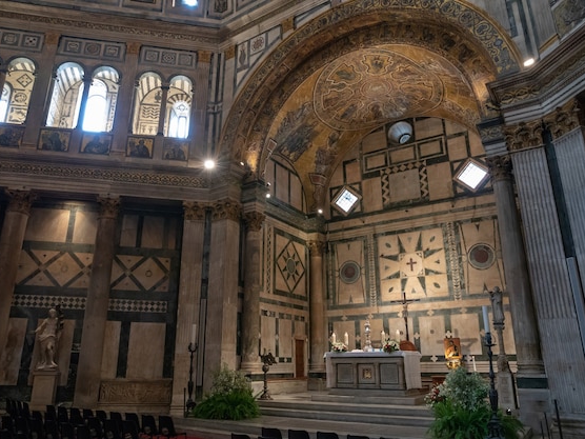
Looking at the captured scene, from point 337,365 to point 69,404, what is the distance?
27.7 feet

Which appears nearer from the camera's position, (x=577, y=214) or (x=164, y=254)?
(x=577, y=214)

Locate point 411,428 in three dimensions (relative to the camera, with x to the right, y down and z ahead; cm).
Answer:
(267, 470, 1011)

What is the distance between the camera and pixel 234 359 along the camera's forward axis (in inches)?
559

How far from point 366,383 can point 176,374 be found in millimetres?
5853

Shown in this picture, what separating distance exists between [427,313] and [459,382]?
9.81 m

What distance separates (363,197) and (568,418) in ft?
42.4

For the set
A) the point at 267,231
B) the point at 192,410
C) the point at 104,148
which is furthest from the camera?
the point at 267,231

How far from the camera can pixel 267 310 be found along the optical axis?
1757cm

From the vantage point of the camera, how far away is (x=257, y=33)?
1661cm

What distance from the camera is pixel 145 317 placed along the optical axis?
15276 mm

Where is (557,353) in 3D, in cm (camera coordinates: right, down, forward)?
(542, 274, 932)

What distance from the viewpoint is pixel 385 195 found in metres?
20.2

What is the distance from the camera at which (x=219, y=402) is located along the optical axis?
39.2 ft

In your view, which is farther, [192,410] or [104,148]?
[104,148]

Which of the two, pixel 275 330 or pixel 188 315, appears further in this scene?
pixel 275 330

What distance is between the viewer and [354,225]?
20.6m

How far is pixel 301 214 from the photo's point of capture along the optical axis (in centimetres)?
2086

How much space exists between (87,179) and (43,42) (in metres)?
5.69

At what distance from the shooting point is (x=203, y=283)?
48.4 feet

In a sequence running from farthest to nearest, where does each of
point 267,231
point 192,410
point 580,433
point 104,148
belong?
1. point 267,231
2. point 104,148
3. point 192,410
4. point 580,433

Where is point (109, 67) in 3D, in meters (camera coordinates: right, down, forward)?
(-6.82, -5.66, 16.52)

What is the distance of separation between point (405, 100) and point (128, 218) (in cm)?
1211
